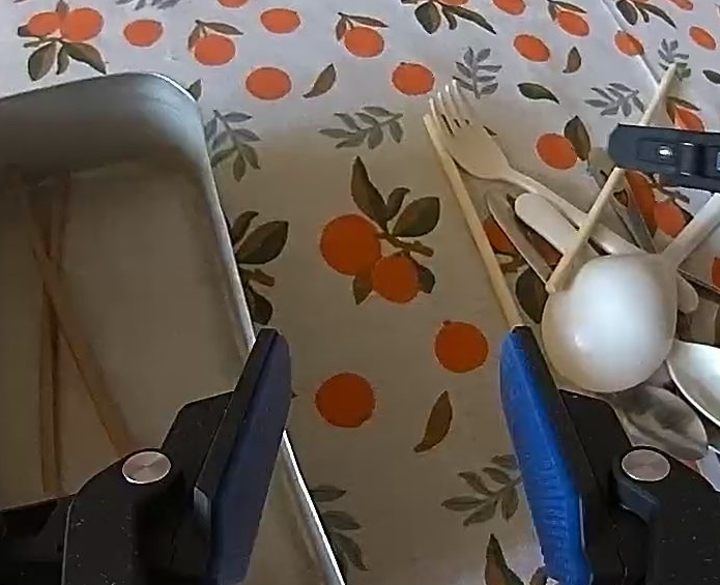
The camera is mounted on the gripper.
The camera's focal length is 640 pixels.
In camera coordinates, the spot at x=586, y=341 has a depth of 236 millimetres.
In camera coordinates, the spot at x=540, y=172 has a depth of 287 millimetres.
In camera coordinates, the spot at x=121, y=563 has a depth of 68 millimetres.
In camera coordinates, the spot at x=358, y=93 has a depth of 293 millimetres.
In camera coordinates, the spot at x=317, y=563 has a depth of 202 millimetres.
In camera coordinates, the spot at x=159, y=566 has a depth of 74 millimetres.
